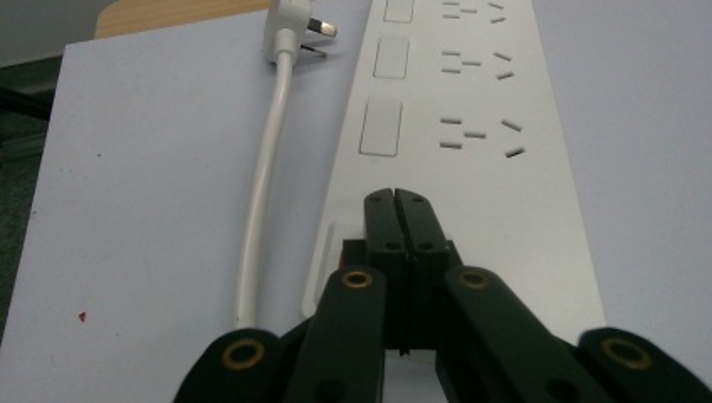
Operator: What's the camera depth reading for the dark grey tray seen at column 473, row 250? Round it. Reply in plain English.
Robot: This photo doesn't show any dark grey tray.
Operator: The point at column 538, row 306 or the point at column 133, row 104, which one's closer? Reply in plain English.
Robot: The point at column 538, row 306 is nearer the lens.
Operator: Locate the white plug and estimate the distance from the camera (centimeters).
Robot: column 289, row 27, 18 cm
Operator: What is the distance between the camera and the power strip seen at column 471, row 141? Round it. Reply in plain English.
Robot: 14 cm.
